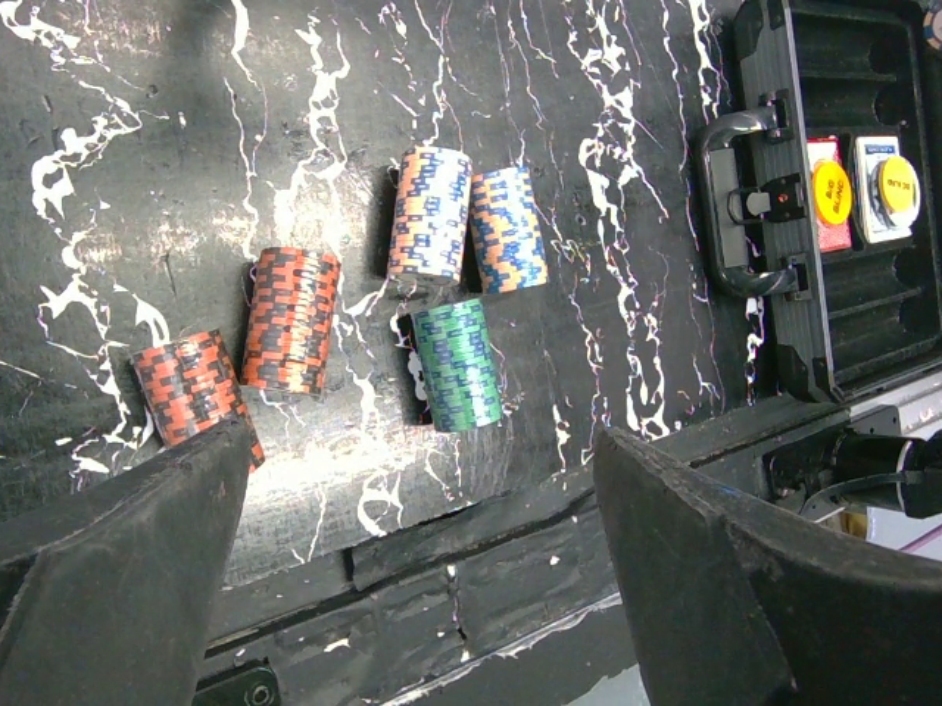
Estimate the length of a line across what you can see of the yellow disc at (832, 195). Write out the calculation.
True size ≈ 5.0 cm
Opposite edges: (832, 161), (832, 224)
Apparent size = 224 − 161 = 63 px
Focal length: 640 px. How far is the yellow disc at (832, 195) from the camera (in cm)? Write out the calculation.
Distance = focal length × true size ÷ apparent size = 640 × 5.0 ÷ 63 = 50.8 cm
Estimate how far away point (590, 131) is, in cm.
43.1
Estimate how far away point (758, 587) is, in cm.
7.5
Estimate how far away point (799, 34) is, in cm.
51.8
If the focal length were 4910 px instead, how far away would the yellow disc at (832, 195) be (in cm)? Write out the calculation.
Distance = focal length × true size ÷ apparent size = 4910 × 5.0 ÷ 63 = 389.7 cm
